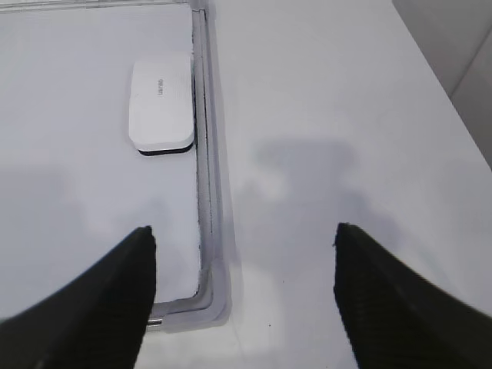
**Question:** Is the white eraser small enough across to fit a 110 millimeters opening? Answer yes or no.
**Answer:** yes

